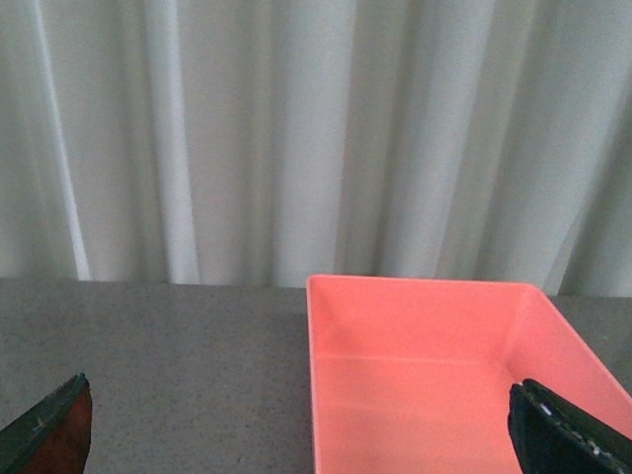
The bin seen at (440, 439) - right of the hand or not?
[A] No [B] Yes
B

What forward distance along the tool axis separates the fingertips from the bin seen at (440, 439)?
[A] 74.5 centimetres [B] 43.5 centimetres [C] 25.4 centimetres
C

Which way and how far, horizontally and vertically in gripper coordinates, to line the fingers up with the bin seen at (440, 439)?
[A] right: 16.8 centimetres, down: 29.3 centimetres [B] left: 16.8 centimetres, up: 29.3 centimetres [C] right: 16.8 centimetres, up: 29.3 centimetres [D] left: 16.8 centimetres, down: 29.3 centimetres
A

